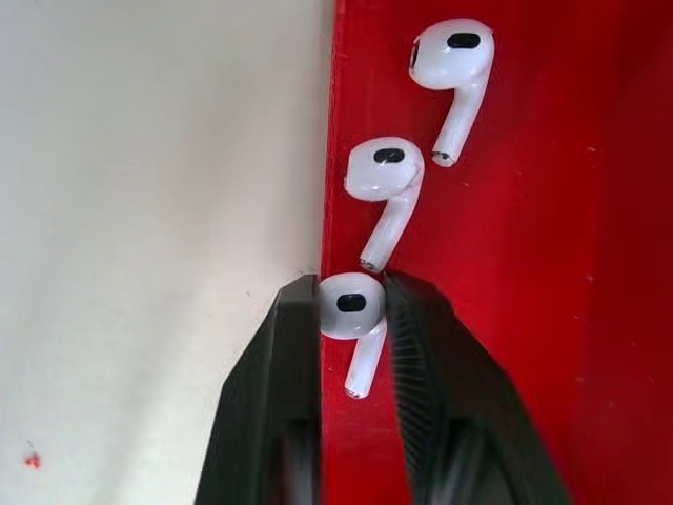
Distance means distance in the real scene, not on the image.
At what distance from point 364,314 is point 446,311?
0.071ft

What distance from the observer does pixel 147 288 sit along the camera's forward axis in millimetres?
115

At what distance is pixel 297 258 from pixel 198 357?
4.1cm

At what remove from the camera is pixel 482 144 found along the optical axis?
0.344 ft

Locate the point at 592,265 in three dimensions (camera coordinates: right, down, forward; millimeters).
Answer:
(72, 4, 113)

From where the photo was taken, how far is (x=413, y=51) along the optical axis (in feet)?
0.30

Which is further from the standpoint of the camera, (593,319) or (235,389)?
(593,319)

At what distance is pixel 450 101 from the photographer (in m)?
0.10

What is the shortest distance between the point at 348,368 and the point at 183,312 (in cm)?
4.9

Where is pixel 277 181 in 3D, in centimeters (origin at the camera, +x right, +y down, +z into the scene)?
(-1.5, -1.9, 11.0)

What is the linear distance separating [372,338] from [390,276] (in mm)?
18

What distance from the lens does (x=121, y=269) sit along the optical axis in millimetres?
113

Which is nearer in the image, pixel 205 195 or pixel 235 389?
pixel 235 389

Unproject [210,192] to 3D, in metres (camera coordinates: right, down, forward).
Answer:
(-0.032, -0.016, 0.111)

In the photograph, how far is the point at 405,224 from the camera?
97 millimetres

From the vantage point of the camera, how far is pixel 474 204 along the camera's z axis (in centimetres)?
10.4

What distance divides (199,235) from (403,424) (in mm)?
72

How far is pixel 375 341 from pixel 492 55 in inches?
2.80

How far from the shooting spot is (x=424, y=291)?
0.272ft

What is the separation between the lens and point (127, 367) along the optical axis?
118 millimetres
